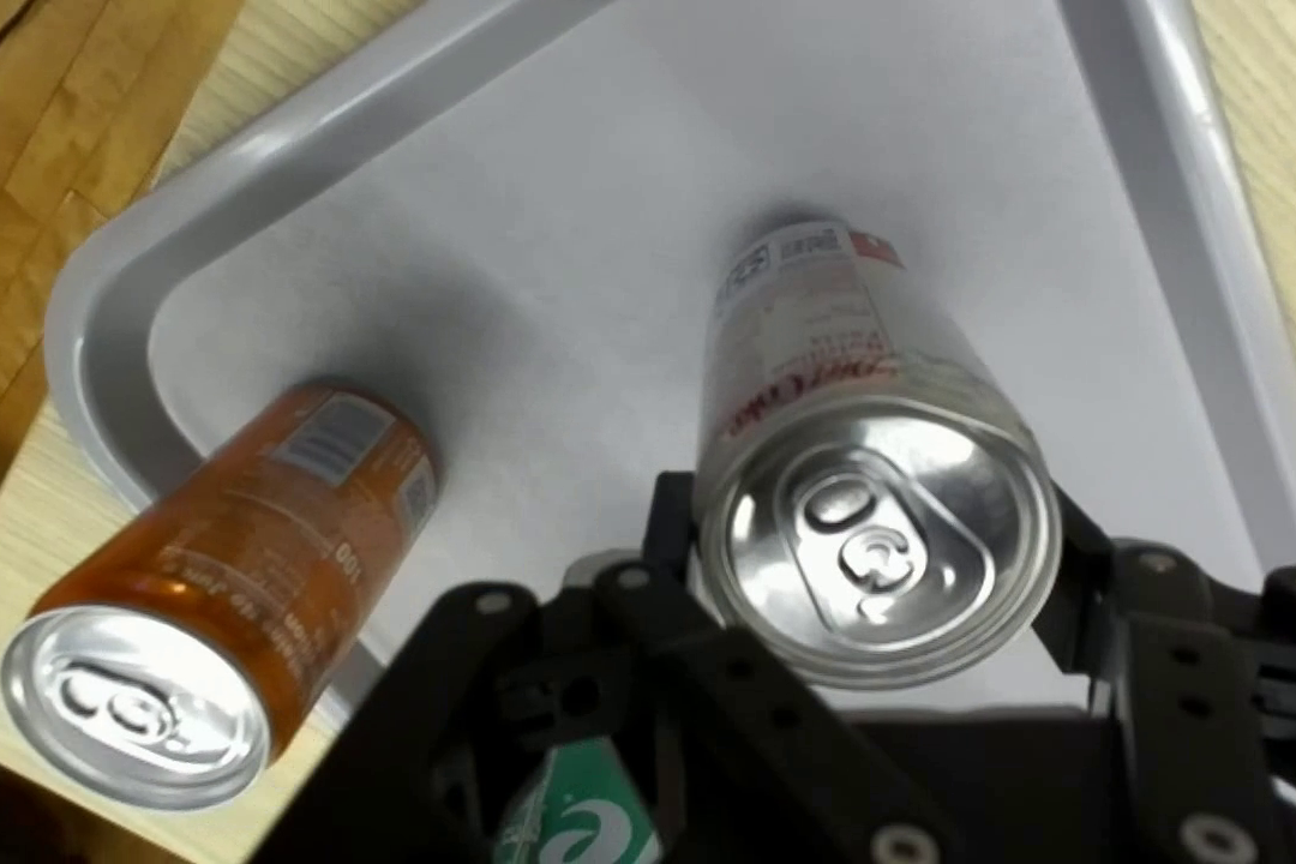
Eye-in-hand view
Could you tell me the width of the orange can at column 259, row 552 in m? About 0.054m
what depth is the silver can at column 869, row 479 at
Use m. About 0.135m
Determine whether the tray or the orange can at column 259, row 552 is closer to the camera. The orange can
